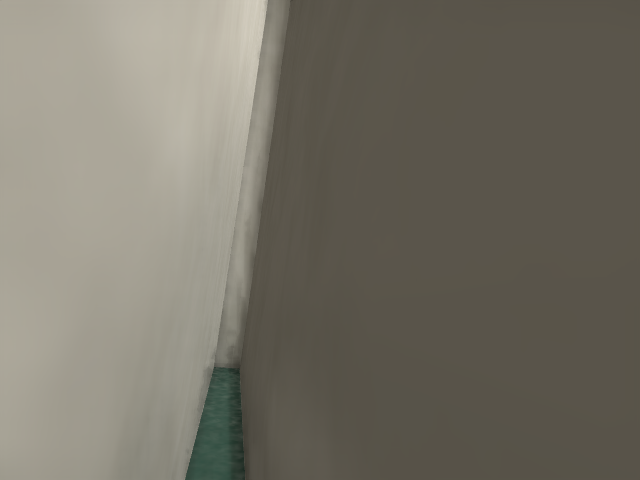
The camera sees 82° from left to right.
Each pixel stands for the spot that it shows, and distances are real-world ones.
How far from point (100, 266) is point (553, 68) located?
0.25 m

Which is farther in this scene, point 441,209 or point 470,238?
point 441,209

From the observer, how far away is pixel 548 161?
16.3cm

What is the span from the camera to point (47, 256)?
143 millimetres

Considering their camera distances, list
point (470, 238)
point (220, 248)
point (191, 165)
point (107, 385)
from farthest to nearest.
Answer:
point (220, 248)
point (191, 165)
point (107, 385)
point (470, 238)

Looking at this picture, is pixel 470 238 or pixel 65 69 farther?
pixel 470 238

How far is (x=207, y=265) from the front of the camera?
2.945 feet

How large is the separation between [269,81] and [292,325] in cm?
294.2

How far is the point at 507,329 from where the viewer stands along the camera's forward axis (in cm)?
17.2

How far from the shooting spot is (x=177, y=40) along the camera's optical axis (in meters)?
0.29

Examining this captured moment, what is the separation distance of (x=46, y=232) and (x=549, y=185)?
0.21m

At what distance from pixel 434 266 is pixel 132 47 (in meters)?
0.22

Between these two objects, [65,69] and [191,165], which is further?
[191,165]

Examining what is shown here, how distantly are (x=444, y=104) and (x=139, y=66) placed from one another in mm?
201

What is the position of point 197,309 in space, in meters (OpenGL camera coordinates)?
(-0.269, -0.153, -0.802)

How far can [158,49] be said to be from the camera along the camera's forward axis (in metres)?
0.25

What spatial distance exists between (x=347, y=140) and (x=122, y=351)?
0.39 meters

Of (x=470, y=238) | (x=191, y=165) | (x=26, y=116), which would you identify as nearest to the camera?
(x=26, y=116)

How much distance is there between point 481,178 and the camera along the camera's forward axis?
0.21m

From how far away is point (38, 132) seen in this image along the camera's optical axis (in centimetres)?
12.6

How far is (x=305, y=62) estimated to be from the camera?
1261 millimetres

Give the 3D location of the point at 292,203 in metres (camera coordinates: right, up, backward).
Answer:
(-0.080, 0.106, -1.057)

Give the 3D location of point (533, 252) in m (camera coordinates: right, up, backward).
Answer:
(0.096, -0.006, -0.164)
